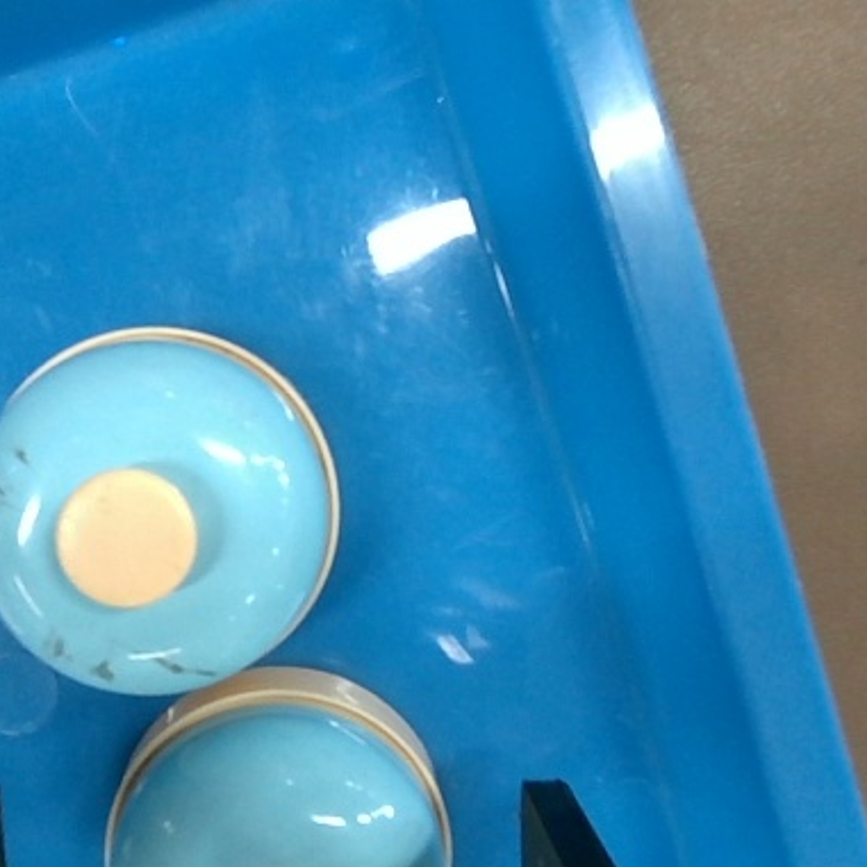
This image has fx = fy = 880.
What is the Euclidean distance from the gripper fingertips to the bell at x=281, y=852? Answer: 2.8 centimetres
